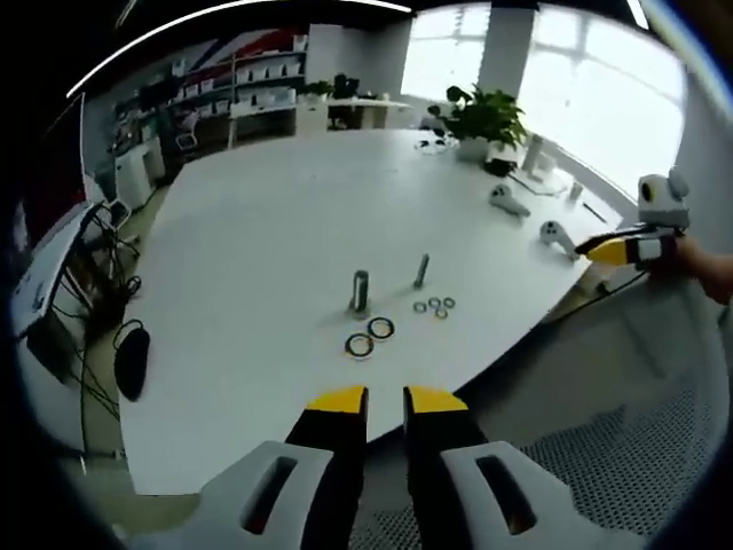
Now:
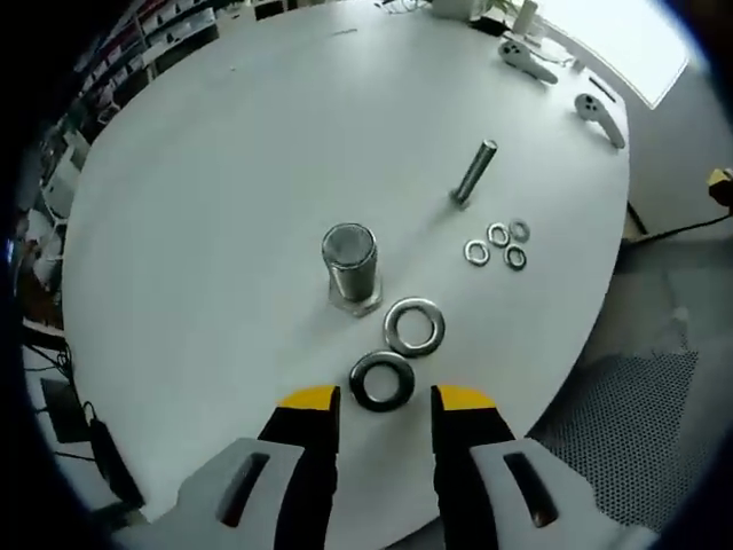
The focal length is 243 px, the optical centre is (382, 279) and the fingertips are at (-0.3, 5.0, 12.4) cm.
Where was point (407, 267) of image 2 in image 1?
[383, 306]
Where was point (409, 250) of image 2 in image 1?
[386, 300]
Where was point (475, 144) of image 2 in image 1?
[422, 255]
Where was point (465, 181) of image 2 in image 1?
[418, 274]
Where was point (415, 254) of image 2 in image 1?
[388, 302]
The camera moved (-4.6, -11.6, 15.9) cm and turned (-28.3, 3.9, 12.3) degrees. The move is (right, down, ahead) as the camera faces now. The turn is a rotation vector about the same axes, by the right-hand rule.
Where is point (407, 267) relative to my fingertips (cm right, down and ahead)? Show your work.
Same point in image 1: (383, 306)
Lens distortion: small
Corrected for the turn = (383, 306) rotated by (28.3, -3.9, -12.3) degrees = (358, 183)
Parallax in y = 183 - 267 = -84 px
Pixels from centre = 183 - 279 = -96 px
Depth = (focal length × move down - pixels from centre × move ahead) / parallax = (243 × (-11.6) - (-96) × 15.9) / (-84) = (-2818.8 - (-1526.4)) / (-84) = -1292.4 / (-84) = 15.4 cm
Right of the camera = (x - centre x) × depth / focal length = (407 - 382) × 15.4 / 243 = 1.6 cm
Down from the camera = (y - centre y) × depth / focal length = (267 - 279) × 15.4 / 243 = -0.8 cm
From the fingertips = (right, down, depth) - fingertips = (1.6, -0.8, 15.4) - (-0.3, 5.0, 12.4) = (1.9, -5.8, 3.0) cm
Would the fingertips close on that exact spot? no
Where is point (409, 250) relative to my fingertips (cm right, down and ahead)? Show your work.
Same point in image 1: (386, 300)
Lens distortion: small
Corrected for the turn = (386, 300) rotated by (28.3, -3.9, -12.3) degrees = (360, 175)
Parallax in y = 175 - 250 = -75 px
Pixels from centre = 175 - 279 = -104 px
Depth = (focal length × move down - pixels from centre × move ahead) / parallax = (243 × (-11.6) - (-104) × 15.9) / (-75) = (-2818.8 - (-1653.6)) / (-75) = -1165.2 / (-75) = 15.5 cm
Right of the camera = (x - centre x) × depth / focal length = (409 - 382) × 15.5 / 243 = 1.7 cm
Down from the camera = (y - centre y) × depth / focal length = (250 - 279) × 15.5 / 243 = -1.8 cm
From the fingertips = (right, down, depth) - fingertips = (1.7, -1.8, 15.5) - (-0.3, 5.0, 12.4) = (2.0, -6.8, 3.1) cm
Would the fingertips close on that exact spot? no
